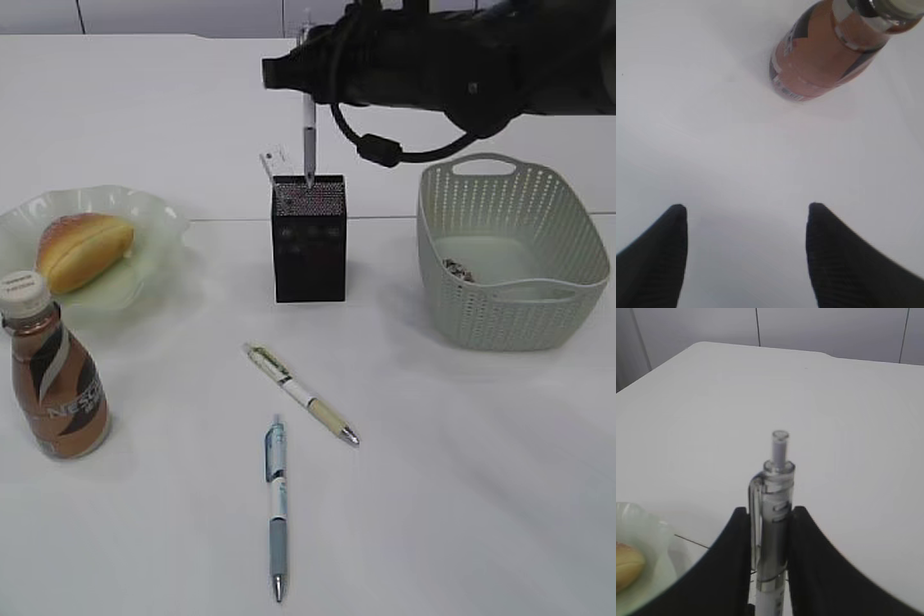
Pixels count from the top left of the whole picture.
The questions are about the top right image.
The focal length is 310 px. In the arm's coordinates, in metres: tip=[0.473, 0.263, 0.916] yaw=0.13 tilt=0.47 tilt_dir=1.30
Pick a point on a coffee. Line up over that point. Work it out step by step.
Coffee: pixel (838, 48)
Where the gripper would land: (712, 191)
Error right in the image ≈ 0.061 m
Error up in the image ≈ 0.090 m
Image right, in the arm's axes = (cos(yaw), sin(yaw)) = (cos(0.13), sin(0.13)) = (0.992, 0.130)
Image up, in the arm's axes = (-sin(yaw), cos(yaw)) = (-0.130, 0.992)
Move = error right · image right + error up · image up = 0.061 · (0.992, 0.130) + 0.090 · (-0.130, 0.992) = (0.049, 0.097) m
Goal = tip + move = (0.473, 0.263) + (0.049, 0.097) = (0.522, 0.360) m
Distance to move = √(0.049² + 0.097²) = 0.109 m
Lined up before the move (within 0.02 m)? 0.109 ≥ 0.02, so no
